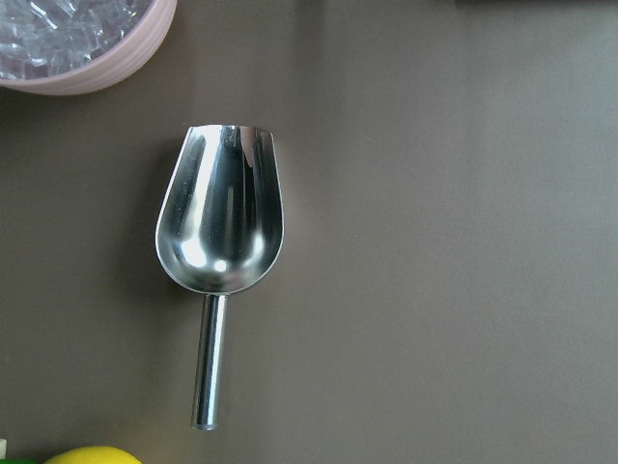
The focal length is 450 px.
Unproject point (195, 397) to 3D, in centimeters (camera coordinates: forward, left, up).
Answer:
(31.8, 8.2, -11.9)

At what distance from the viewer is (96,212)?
1.257 ft

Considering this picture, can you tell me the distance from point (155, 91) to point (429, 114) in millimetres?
240

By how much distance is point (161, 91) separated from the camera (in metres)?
0.392

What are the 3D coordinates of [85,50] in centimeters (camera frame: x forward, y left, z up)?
(32.2, 16.2, 13.0)

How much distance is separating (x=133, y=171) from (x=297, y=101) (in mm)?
155

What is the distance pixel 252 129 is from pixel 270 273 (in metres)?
0.123

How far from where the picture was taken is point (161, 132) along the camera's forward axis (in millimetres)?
389

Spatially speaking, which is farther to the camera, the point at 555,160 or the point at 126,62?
the point at 555,160

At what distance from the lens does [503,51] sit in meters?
0.394

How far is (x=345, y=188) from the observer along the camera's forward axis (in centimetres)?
38.5

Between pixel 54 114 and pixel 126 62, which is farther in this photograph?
pixel 54 114

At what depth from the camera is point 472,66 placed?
0.393 m

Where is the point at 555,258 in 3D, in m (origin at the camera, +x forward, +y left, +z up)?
(0.380, -0.209, -0.024)

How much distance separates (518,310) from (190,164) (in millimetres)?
298

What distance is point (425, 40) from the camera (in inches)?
15.55

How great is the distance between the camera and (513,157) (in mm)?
387

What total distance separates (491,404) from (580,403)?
74 millimetres

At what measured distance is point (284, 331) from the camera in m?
0.375

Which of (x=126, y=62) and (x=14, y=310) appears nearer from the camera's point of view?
(x=126, y=62)

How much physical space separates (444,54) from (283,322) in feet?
0.894
